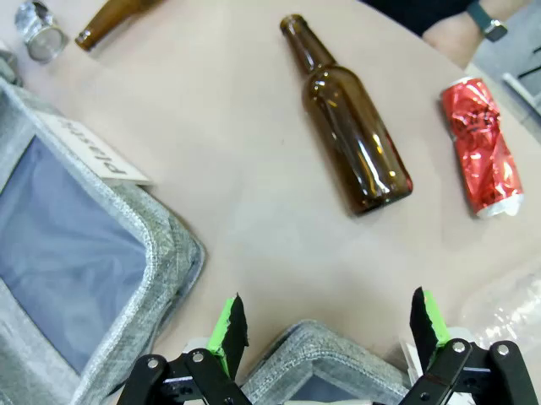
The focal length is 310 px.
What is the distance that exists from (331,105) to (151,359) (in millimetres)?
199

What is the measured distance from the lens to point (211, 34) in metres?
0.282

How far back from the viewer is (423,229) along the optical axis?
0.243 metres

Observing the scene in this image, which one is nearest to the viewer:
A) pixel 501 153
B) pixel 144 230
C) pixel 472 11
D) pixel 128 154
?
pixel 144 230

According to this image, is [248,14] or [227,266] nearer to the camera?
[227,266]

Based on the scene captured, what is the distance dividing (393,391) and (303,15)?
0.347 meters

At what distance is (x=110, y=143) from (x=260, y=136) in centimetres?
14.4

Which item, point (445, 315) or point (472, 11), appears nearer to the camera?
point (445, 315)

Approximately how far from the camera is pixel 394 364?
225mm

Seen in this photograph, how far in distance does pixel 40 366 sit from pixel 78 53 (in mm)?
350

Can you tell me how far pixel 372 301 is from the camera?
23.5 cm

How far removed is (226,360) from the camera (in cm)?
10.3

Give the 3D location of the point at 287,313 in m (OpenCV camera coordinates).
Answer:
(0.017, 0.081, 0.236)

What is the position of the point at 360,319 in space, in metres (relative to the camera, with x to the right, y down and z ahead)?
(0.077, 0.088, 0.233)

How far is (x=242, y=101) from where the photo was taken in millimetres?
267

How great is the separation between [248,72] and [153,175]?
131mm

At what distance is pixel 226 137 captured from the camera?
26.1 centimetres

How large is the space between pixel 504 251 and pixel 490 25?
0.320 metres

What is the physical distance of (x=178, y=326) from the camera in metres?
0.238

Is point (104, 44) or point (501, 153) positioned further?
point (104, 44)

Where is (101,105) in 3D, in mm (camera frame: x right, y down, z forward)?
(-167, -108, 271)

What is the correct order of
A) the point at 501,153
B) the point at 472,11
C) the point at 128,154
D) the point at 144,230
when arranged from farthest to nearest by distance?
1. the point at 472,11
2. the point at 128,154
3. the point at 501,153
4. the point at 144,230

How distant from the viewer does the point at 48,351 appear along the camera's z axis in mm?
225
